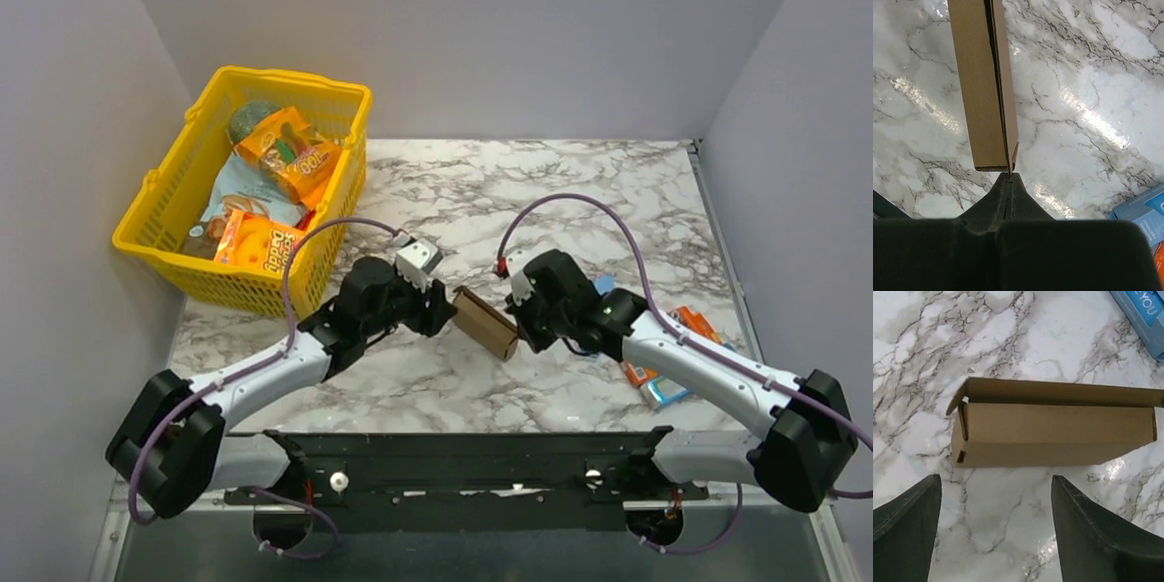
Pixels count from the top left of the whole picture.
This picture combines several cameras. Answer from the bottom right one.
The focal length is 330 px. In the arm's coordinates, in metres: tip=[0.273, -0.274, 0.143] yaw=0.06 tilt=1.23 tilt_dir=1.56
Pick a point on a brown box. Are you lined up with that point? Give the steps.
Brown box: pixel (1056, 434)
Spot straight below the gripper: (970, 515)
Gap right in the picture ≈ 0.042 m
Gap up in the picture ≈ 0.040 m
Picture right, in the arm's axes = (cos(yaw), sin(yaw)) = (cos(0.06), sin(0.06)) = (0.998, 0.060)
Picture up, in the arm's axes = (-sin(yaw), cos(yaw)) = (-0.060, 0.998)
Move = gap right · picture right + gap up · picture up = 0.042 · (0.998, 0.060) + 0.040 · (-0.060, 0.998) = (0.040, 0.042) m
New position = tip + move = (0.273, -0.274) + (0.040, 0.042) = (0.313, -0.232) m
Distance to move = √(0.040² + 0.042²) = 0.058 m
Lined up (within 0.02 m)? 0.058 ≥ 0.02, so no
